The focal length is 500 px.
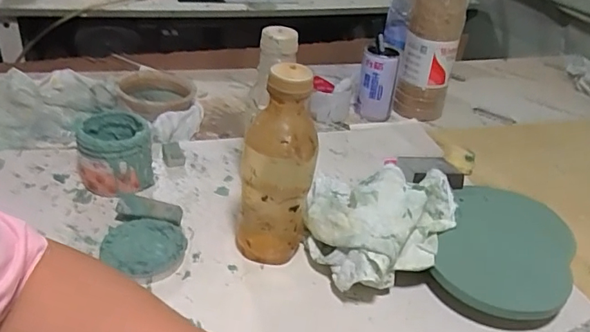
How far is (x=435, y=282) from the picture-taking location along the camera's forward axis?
52.7 centimetres

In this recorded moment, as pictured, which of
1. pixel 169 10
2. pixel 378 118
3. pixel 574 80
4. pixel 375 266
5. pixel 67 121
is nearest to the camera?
pixel 375 266

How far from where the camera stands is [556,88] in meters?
1.033

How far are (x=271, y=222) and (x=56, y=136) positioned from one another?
36.6 cm

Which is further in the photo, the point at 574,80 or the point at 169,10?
the point at 169,10

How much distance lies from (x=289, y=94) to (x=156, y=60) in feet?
2.189

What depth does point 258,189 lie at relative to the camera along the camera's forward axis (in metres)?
0.483

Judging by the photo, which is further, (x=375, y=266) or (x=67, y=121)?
(x=67, y=121)

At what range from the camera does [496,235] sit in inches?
22.33

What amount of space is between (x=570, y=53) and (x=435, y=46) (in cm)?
57.9

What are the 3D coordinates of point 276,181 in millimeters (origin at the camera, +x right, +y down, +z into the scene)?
(-17, 14, 469)

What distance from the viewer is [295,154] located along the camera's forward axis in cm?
45.9

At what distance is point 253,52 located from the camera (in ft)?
3.255

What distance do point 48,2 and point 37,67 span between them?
444 mm

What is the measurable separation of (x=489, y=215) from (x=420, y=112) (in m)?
0.352

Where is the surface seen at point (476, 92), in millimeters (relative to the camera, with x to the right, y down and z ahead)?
(378, -153, 1047)

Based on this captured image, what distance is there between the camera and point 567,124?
0.888m

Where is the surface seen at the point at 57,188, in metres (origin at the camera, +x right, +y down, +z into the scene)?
(-0.290, 0.027, 0.615)

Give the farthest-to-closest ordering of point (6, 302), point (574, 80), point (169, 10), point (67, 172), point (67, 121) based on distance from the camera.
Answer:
point (169, 10)
point (574, 80)
point (67, 121)
point (67, 172)
point (6, 302)

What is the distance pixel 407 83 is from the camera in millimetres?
884

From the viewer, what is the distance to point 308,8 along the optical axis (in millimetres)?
1446

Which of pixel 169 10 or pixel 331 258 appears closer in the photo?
pixel 331 258

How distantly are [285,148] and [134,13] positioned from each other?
1048 mm
